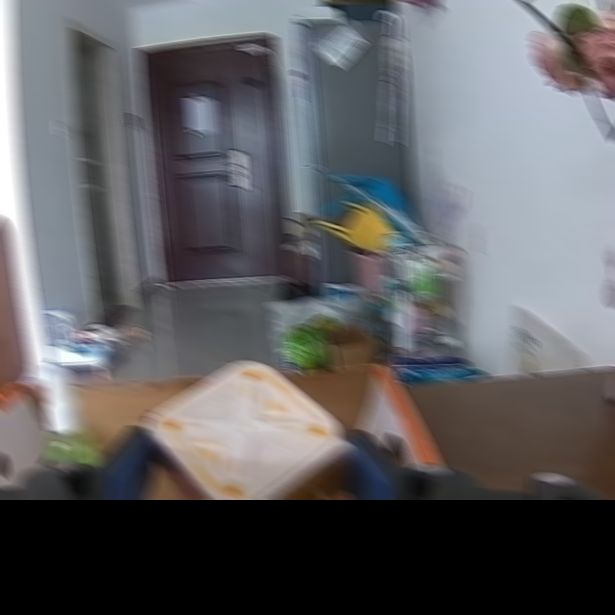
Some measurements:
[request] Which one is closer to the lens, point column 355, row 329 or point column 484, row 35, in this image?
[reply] Closer: point column 484, row 35
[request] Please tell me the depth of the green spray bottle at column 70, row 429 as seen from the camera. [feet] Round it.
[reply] The green spray bottle at column 70, row 429 sits about 1 foot away.
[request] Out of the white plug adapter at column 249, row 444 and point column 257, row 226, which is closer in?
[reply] Should be the white plug adapter at column 249, row 444.
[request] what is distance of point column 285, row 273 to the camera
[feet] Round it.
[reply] I'd say 16 feet.
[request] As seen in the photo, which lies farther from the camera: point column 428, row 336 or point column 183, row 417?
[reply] Probably point column 428, row 336.
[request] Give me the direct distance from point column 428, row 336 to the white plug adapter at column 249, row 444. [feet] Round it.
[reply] They're about 6 feet apart.
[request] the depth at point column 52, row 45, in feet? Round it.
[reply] Looks like 10 feet.
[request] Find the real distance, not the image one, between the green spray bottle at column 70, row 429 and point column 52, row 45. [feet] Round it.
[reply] They're about 11 feet apart.
